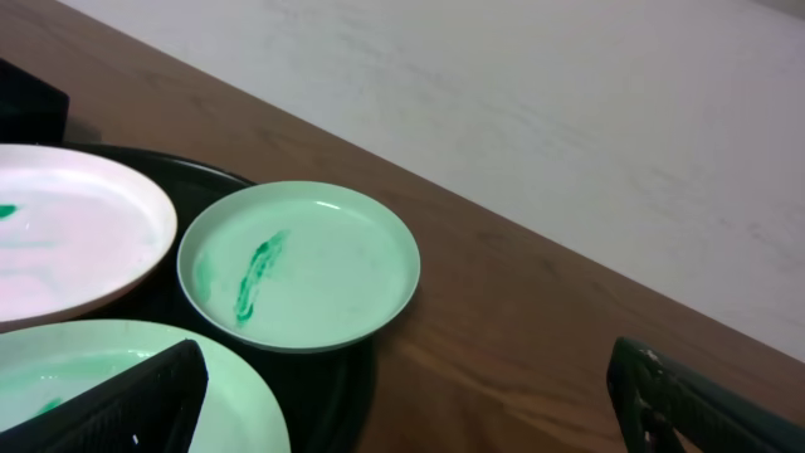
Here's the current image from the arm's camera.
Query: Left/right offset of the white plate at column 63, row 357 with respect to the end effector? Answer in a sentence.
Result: I need to move sideways to line up with the white plate at column 63, row 357, and the move is 17.9 centimetres left.
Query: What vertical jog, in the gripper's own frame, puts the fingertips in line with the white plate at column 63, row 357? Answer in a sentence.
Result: The up/down move of the end effector in its own frame that lines it up with the white plate at column 63, row 357 is 8.3 centimetres down.
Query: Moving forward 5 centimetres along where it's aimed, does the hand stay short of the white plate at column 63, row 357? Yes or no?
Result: Yes
